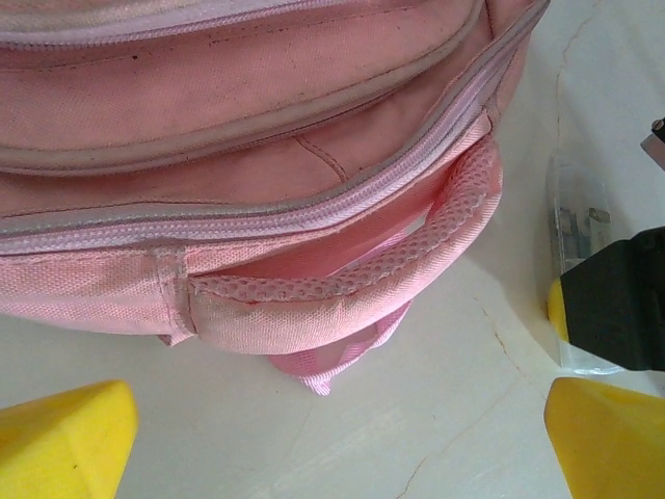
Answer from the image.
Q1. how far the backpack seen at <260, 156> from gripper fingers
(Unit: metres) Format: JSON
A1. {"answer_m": 0.077}

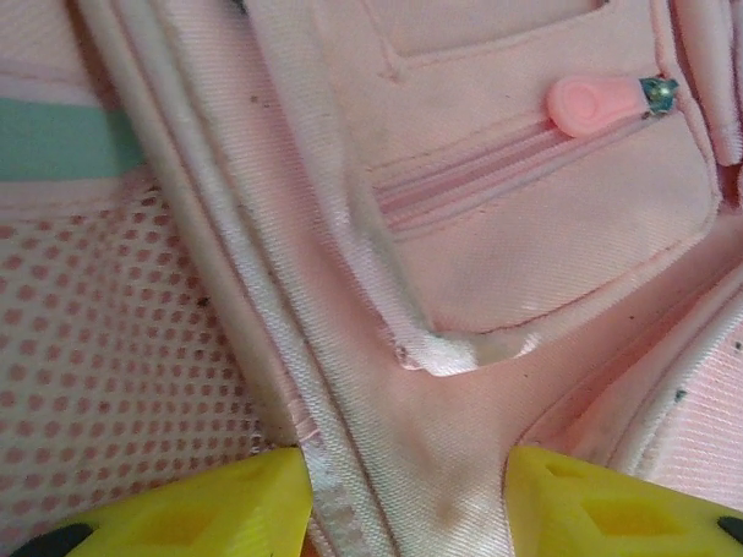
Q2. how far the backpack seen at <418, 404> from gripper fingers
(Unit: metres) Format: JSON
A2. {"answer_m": 0.013}

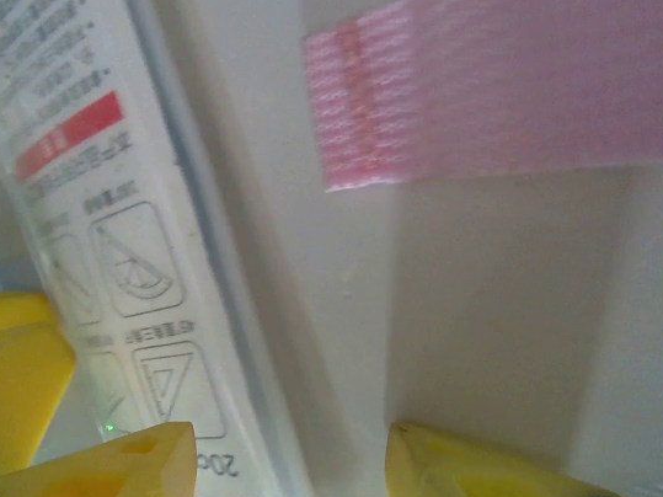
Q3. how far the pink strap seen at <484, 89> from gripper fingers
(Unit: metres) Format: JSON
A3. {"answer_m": 0.070}

